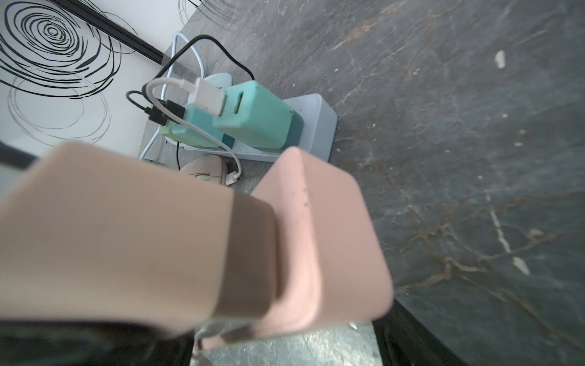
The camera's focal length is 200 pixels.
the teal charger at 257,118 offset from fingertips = 0.02m to the left, 0.07m up and 0.05m forward
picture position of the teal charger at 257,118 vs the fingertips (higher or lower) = higher
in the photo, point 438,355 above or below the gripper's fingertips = below
